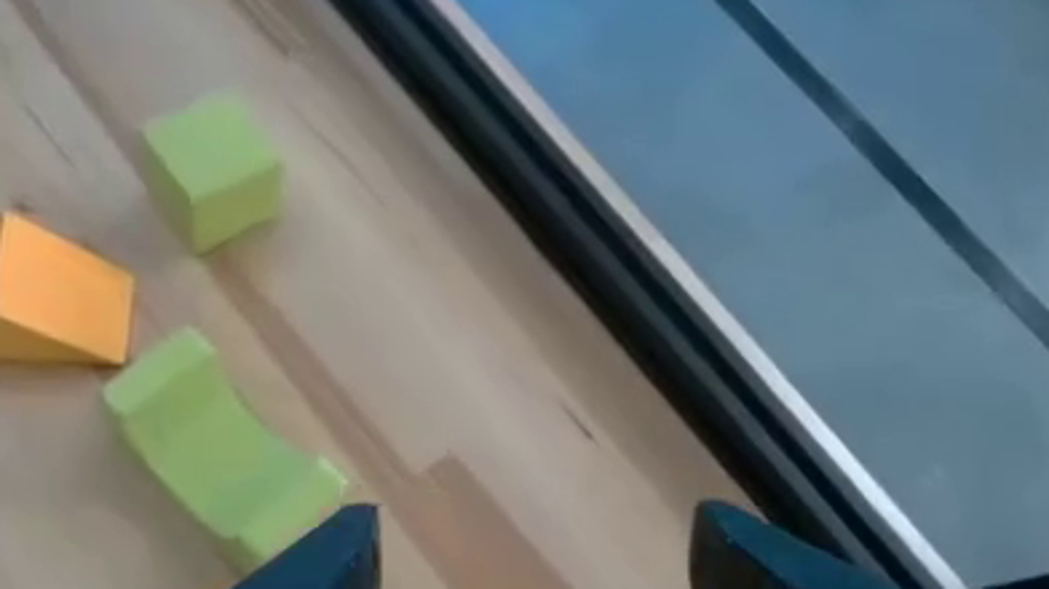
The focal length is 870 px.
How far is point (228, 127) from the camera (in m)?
0.250
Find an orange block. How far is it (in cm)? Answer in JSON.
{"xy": [14, 298], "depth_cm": 21.9}
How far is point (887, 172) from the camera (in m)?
1.676
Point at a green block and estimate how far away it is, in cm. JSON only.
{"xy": [218, 161], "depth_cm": 24.6}
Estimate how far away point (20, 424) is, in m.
0.234
